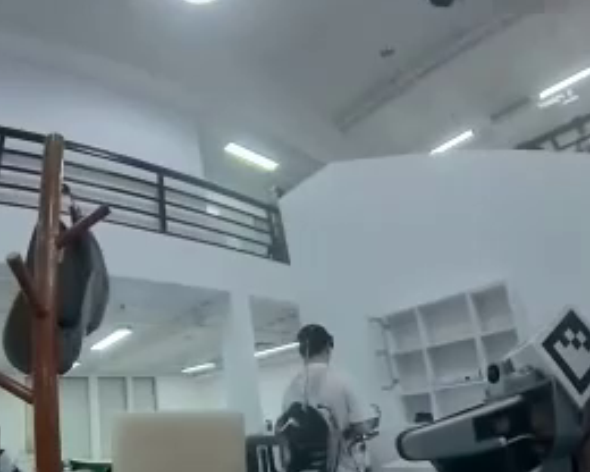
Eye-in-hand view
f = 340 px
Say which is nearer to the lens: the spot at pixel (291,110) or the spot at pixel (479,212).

the spot at pixel (479,212)

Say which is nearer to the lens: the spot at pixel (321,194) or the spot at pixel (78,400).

the spot at pixel (321,194)

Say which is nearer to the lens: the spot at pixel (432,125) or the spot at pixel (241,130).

the spot at pixel (241,130)

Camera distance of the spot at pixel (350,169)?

roughly 12.2 ft

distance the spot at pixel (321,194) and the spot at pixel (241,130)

roughly 5.5 ft

